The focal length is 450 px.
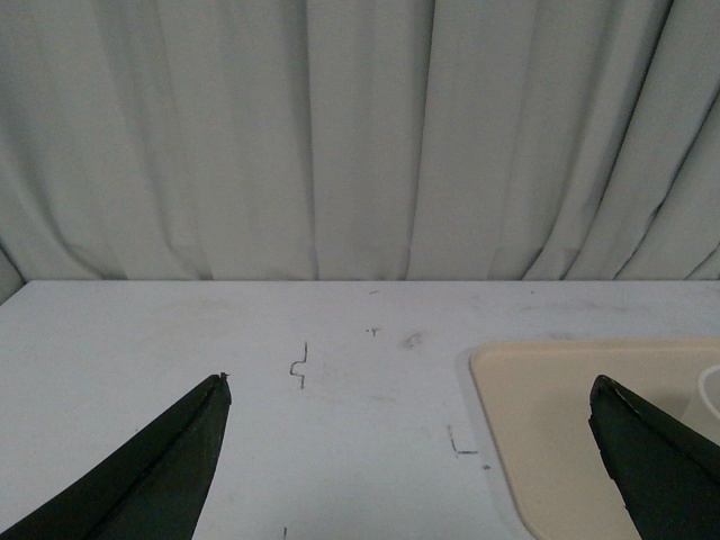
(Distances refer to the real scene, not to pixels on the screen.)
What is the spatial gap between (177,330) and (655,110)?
1.893ft

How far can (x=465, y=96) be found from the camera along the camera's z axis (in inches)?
18.08

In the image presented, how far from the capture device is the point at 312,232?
0.565 m

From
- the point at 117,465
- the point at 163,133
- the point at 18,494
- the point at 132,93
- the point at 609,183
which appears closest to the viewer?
the point at 117,465

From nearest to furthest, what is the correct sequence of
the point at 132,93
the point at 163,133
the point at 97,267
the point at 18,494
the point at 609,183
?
1. the point at 18,494
2. the point at 132,93
3. the point at 163,133
4. the point at 609,183
5. the point at 97,267

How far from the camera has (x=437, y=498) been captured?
1.132 ft

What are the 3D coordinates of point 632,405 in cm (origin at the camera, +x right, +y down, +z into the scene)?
(5.3, 2.5, 8.7)

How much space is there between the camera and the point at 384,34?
428mm

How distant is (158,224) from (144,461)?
535mm

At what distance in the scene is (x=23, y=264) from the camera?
599 mm

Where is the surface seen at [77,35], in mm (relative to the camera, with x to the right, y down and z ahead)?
(-268, -229, 422)

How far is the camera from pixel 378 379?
45.6 centimetres

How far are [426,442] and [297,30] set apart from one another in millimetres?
404

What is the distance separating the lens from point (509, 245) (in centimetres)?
58.2

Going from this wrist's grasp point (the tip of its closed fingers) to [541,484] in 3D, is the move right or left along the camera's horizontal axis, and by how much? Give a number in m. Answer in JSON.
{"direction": "right", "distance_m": 0.135}

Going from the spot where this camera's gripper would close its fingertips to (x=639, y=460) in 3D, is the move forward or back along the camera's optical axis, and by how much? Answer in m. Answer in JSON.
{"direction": "back", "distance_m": 0.018}

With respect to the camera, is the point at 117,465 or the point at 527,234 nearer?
the point at 117,465

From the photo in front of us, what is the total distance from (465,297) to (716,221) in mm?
324

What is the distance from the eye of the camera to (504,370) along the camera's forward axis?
0.466 meters

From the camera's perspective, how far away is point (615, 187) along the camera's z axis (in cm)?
51.9

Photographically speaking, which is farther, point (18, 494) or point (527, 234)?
point (527, 234)

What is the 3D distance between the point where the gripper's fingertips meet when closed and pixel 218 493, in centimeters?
31.1

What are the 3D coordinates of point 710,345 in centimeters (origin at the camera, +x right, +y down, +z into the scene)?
(39.4, 7.8, 49.9)

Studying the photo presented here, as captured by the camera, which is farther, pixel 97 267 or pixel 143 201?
pixel 97 267

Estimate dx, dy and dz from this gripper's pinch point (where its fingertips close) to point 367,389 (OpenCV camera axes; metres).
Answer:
(-0.001, 0.091, 0.343)

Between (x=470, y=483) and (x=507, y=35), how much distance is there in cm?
40.8
